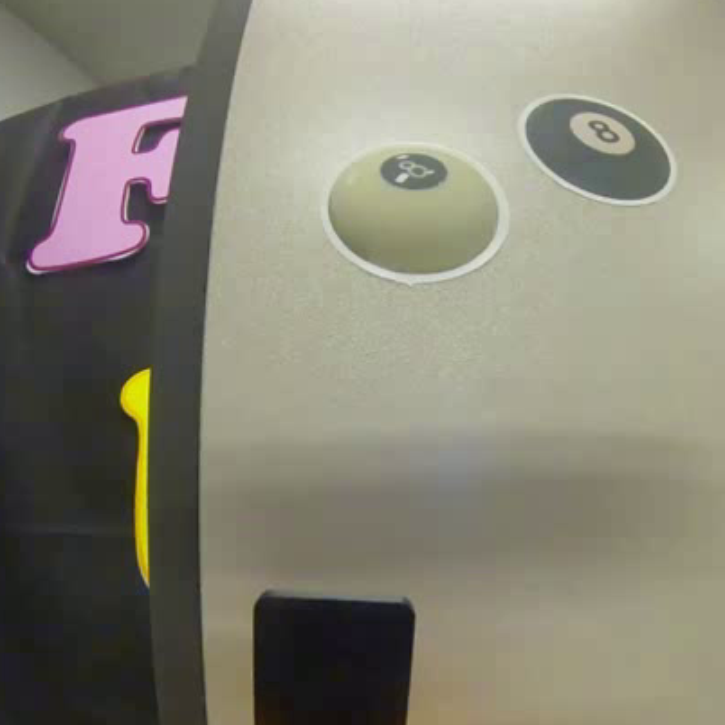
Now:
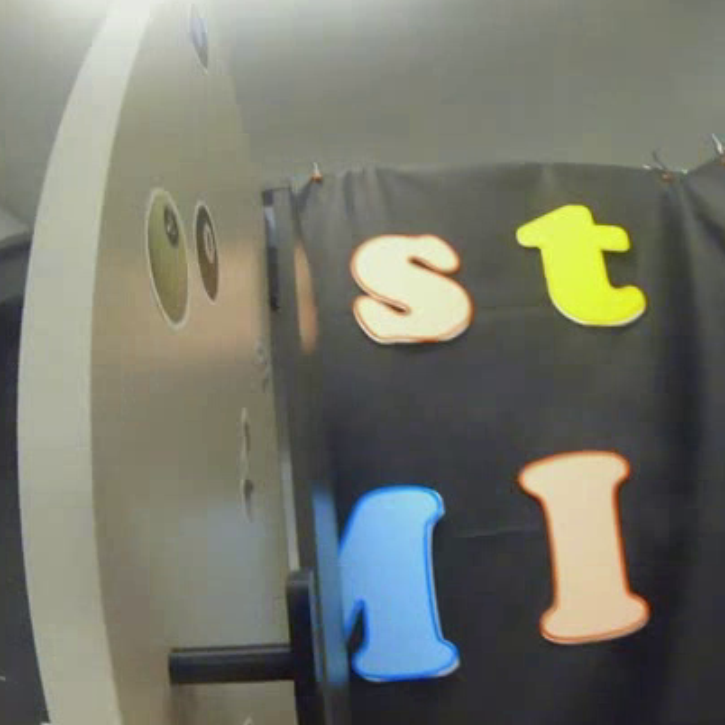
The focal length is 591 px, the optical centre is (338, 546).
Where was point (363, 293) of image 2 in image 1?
hidden
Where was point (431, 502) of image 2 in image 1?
hidden
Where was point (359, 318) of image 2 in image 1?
hidden
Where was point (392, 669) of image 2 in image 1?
hidden
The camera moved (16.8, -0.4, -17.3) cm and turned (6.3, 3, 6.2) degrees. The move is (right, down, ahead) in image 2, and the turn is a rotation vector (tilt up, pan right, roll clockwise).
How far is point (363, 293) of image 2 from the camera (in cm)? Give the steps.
In image 1: hidden, so can't triangulate
Depth ≈ 83.5 cm
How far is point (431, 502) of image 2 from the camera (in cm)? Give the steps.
In image 1: hidden, so can't triangulate
Depth ≈ 80.7 cm
